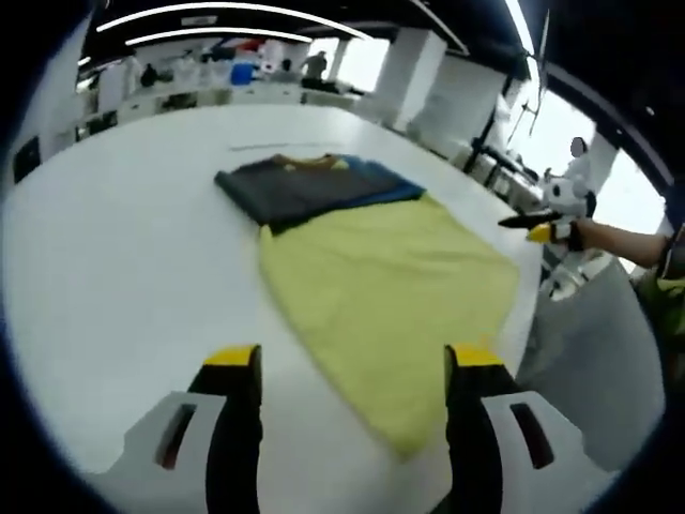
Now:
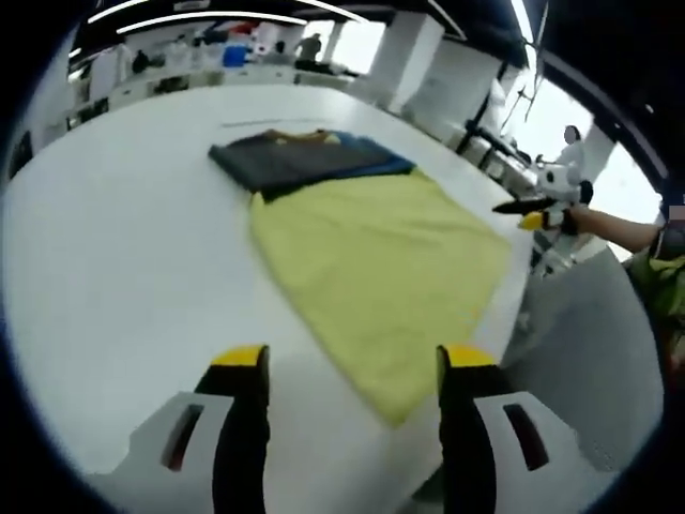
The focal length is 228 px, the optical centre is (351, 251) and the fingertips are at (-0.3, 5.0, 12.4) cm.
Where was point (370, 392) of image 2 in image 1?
[379, 428]
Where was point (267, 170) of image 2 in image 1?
[274, 200]
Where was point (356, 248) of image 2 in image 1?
[367, 284]
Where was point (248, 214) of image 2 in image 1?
[257, 248]
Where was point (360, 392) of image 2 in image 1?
[369, 429]
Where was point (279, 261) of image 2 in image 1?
[289, 299]
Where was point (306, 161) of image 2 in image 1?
[314, 189]
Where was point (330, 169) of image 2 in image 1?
[338, 198]
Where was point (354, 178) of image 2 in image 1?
[363, 207]
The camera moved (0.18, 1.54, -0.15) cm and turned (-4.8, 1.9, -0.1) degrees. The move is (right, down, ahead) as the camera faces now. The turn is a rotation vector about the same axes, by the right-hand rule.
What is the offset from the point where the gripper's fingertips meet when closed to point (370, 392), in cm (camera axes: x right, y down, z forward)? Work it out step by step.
In image 1: (379, 428)
Lens distortion: too large to triangulate
Estimated depth ≈ 13.5 cm
Right of the camera ≈ 1.3 cm
Down from the camera ≈ 9.7 cm
Offset = (right, down, depth) - fingertips = (1.3, 9.7, 13.5) - (-0.3, 5.0, 12.4) = (1.6, 4.7, 1.1) cm
Is that point where the fingertips would close? no
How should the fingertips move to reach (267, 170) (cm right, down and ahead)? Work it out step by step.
In image 1: (274, 200)
Lens distortion: small
Without the rotation = (274, 200) rotated by (4.8, -1.9, 0.1) degrees = (264, 179)
Shift in y = 179 - 170 = 9 px, too small to triangulate
Estimated depth ≈ 25.2 cm
Right of the camera ≈ -10.3 cm
Down from the camera ≈ -9.8 cm
Offset = (right, down, depth) - fingertips = (-10.3, -9.8, 25.2) - (-0.3, 5.0, 12.4) = (-10.0, -14.8, 12.8) cm
Is that point where the fingertips would close? no
